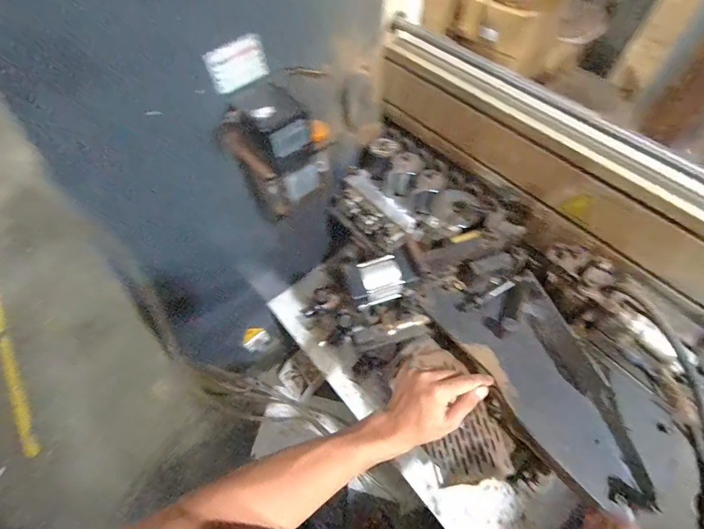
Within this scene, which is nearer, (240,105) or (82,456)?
(240,105)

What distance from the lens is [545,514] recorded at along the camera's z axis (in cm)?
70.6

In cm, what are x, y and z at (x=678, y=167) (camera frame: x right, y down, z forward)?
(51.7, -15.4, 54.0)

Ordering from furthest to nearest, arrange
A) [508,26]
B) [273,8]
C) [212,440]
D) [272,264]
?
[508,26]
[212,440]
[272,264]
[273,8]

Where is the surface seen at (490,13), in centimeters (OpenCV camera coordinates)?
(82.8, -149.8, 204.0)

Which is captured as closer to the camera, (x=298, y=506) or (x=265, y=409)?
(x=298, y=506)

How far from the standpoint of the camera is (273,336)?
3.866 feet

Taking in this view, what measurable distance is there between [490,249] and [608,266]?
18.0 centimetres

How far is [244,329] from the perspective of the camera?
102.5 cm

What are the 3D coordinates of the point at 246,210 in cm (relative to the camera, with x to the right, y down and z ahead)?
(-25.3, -12.9, 82.1)

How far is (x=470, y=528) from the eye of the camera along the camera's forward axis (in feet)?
2.423

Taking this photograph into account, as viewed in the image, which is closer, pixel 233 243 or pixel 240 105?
pixel 240 105

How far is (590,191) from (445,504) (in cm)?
71.3

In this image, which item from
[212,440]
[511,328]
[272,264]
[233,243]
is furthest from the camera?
[212,440]

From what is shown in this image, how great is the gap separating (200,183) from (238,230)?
0.175 metres

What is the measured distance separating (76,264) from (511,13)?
2.615 metres

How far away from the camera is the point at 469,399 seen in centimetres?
44.1

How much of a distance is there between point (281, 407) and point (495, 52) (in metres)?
2.395

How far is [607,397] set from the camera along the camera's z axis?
1.828ft

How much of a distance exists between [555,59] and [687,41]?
0.610 m

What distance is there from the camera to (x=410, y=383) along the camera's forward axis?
460 mm

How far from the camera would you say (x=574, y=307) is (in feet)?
1.906

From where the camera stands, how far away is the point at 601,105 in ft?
6.982
